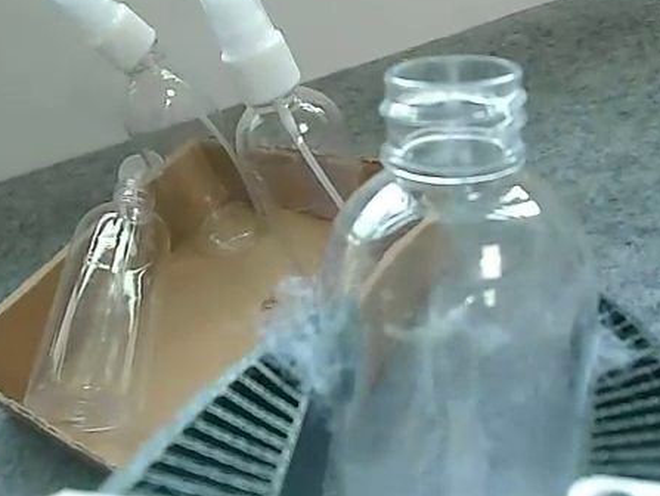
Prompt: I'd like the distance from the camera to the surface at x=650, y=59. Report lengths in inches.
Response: Estimated at 13.9 in.

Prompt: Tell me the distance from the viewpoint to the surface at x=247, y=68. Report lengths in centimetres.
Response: Maybe 21.6 cm.

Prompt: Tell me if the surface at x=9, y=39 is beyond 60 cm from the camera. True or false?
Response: false

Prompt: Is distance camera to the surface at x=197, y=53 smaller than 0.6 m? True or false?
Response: true

